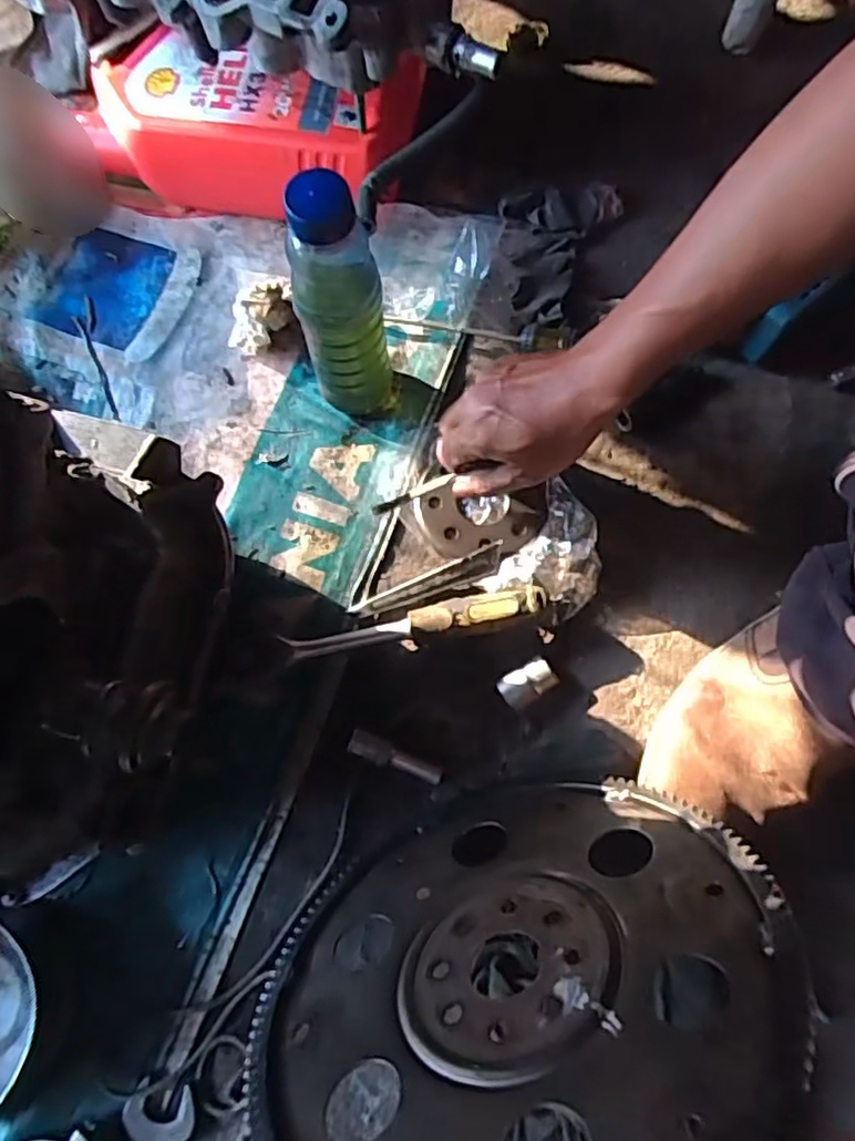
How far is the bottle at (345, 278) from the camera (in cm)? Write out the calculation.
Opposite edges: (322, 168), (355, 419)
Actual size: about 18.3 cm
Size in the image = sqrt((355 - 322)^2 + (419 - 168)^2) = 253 px
Focal length: about 710 px
Depth = focal length * actual size / size in the image = 710 * 18.3 / 253 = 51.4 cm
